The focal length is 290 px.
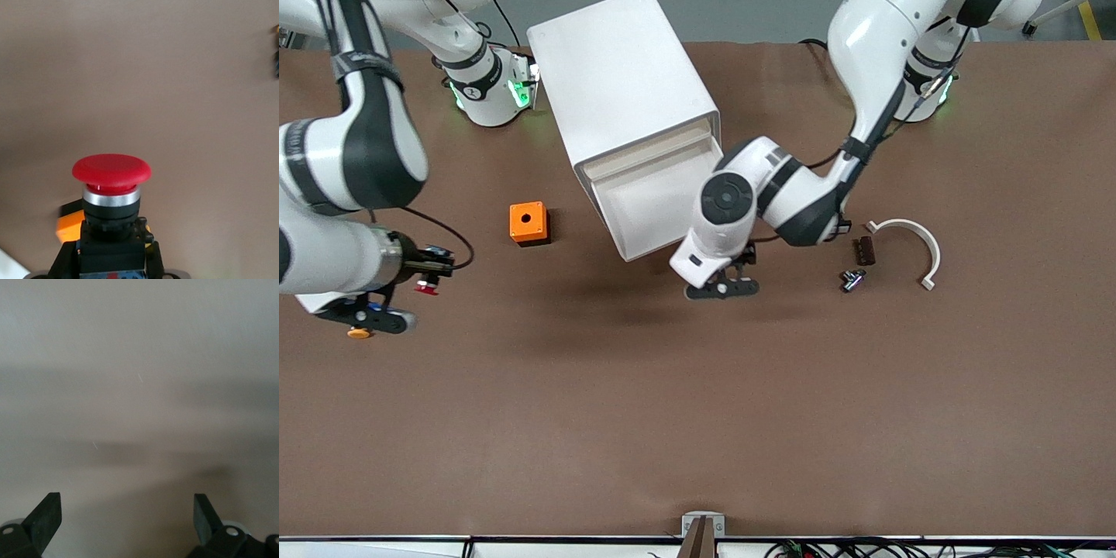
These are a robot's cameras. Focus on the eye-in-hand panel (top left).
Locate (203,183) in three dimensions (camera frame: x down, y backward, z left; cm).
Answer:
(7.8, -51.0, -11.3)

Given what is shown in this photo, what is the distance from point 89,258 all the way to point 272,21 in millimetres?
416

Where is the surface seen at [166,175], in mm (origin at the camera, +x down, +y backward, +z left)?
(62, -490, -46)

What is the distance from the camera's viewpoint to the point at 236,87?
44.5 cm

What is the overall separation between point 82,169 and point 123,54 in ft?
0.957

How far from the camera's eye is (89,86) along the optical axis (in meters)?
0.406

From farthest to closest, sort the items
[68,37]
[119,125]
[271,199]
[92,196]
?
1. [271,199]
2. [119,125]
3. [68,37]
4. [92,196]

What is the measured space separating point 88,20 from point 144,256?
322 millimetres

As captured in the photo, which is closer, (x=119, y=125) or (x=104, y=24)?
(x=104, y=24)

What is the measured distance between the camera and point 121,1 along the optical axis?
37.0 centimetres

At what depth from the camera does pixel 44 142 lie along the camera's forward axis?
0.428 meters

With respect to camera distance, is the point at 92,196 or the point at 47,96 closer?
the point at 92,196

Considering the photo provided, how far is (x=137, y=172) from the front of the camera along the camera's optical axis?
13.4 centimetres

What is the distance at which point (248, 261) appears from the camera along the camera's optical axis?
0.619 metres

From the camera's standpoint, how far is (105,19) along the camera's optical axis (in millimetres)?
375

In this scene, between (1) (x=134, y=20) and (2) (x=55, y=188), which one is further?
(2) (x=55, y=188)

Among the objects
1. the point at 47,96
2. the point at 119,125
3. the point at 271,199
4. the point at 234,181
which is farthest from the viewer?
the point at 271,199

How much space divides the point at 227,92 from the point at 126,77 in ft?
0.517

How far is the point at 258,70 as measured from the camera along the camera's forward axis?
0.440m

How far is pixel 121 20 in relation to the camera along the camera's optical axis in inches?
14.90

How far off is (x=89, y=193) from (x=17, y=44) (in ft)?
1.013

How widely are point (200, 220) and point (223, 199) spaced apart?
0.062 m

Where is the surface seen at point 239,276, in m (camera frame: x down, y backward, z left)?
(0.309, -0.636, -0.225)
